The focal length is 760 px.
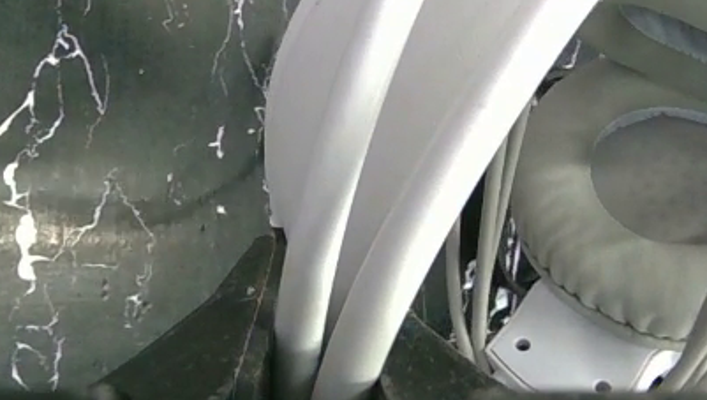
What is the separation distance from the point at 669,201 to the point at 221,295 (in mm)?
153

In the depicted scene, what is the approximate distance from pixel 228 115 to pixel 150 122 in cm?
4.2

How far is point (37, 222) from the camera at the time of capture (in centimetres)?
32.6

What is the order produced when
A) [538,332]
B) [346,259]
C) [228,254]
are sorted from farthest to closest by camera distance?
[228,254], [538,332], [346,259]

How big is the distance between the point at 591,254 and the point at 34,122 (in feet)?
0.753

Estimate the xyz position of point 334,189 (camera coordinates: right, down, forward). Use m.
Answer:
(-0.002, -0.001, 0.092)

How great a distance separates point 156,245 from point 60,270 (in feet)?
0.154

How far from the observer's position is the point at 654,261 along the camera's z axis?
218 mm

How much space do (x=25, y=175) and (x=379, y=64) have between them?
0.272 metres

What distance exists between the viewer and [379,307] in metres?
0.087

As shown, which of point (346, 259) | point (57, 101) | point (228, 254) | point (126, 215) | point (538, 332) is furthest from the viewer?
point (228, 254)

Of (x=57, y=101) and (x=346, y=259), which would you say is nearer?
(x=346, y=259)

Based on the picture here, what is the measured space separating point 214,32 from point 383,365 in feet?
0.998

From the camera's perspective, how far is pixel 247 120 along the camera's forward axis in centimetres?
38.8

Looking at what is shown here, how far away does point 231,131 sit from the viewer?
38.2 centimetres

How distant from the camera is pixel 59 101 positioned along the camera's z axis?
32.2cm

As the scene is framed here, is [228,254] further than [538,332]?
Yes

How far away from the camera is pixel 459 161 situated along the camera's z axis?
82 mm

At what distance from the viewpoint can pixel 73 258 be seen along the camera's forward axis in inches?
13.39

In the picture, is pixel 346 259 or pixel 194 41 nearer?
pixel 346 259

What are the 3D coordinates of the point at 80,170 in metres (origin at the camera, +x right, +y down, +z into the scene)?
(-0.122, -0.013, 0.334)

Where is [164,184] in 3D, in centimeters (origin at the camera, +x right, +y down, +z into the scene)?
(-9.1, -0.8, 36.3)

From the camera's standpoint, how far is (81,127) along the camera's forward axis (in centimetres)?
33.1
